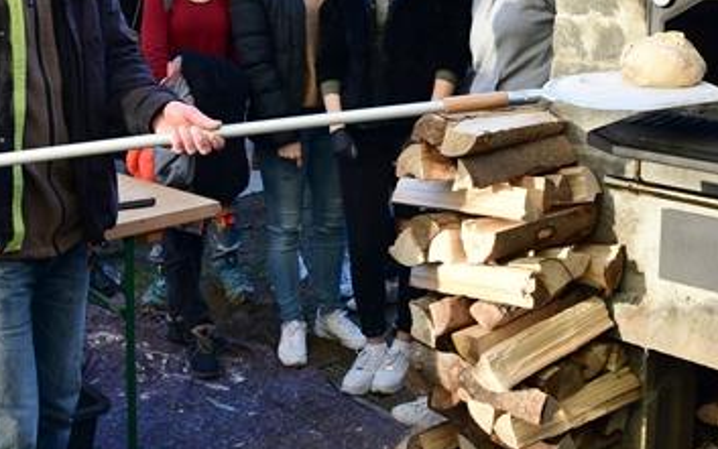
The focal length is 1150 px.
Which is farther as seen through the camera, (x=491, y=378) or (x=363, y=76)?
(x=363, y=76)

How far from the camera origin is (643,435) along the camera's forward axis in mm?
3736

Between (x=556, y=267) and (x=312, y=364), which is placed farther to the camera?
(x=312, y=364)

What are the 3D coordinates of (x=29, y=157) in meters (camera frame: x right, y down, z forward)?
(-0.73, -0.15, 2.59)

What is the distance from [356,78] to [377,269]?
788mm

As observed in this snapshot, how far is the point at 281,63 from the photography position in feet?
15.2

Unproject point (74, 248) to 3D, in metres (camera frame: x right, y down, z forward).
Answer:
(-0.70, 0.06, 2.91)

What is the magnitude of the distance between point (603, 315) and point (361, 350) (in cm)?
148

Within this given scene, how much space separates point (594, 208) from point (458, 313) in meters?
0.56

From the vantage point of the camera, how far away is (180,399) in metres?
4.55

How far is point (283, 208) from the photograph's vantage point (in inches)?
191

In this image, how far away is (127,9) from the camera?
17.6 feet

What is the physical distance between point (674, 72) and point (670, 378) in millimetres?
1116

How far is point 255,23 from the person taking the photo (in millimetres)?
4583

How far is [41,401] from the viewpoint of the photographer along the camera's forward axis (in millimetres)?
3026

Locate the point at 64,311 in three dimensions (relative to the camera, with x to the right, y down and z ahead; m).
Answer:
(-0.73, 0.21, 2.93)

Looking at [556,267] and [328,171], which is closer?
[556,267]

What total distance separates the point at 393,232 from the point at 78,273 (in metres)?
2.00

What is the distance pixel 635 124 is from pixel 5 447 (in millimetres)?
1882

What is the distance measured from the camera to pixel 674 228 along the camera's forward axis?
3435 millimetres

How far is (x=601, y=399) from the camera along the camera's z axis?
3583mm
